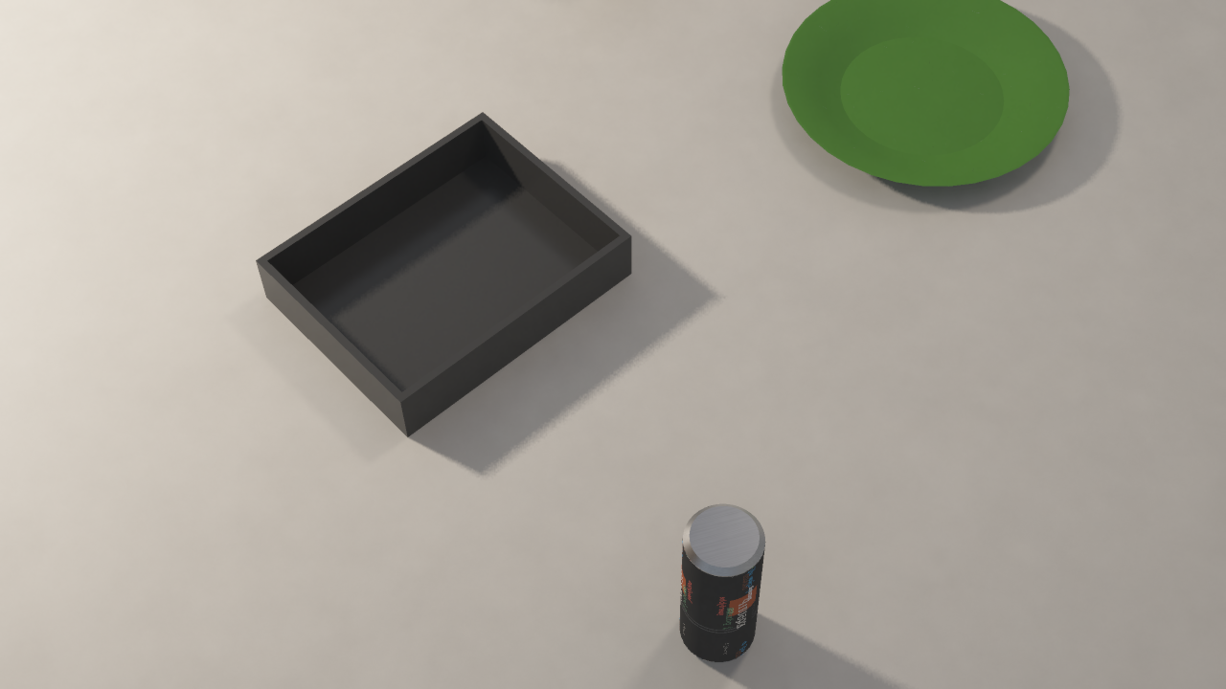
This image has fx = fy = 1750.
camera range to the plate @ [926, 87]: 152 centimeters
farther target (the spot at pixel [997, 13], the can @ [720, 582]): the spot at pixel [997, 13]
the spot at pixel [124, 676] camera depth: 121 centimeters
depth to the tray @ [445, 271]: 141 centimeters
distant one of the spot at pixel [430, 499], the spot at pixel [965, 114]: the spot at pixel [965, 114]
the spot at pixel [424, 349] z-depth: 137 centimeters
